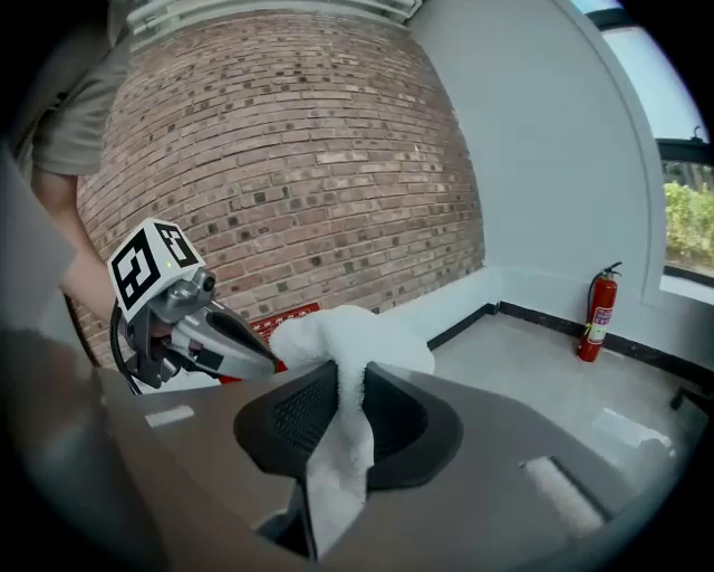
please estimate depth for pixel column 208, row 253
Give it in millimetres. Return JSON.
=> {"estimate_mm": 521}
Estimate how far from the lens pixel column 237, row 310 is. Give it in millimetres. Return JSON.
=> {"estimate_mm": 594}
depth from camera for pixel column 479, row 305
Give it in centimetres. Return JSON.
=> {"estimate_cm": 102.4}
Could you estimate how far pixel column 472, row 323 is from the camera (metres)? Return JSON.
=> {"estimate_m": 1.022}
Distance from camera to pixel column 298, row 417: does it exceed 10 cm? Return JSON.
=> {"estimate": false}
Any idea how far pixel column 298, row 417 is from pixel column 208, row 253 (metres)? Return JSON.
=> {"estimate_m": 0.721}
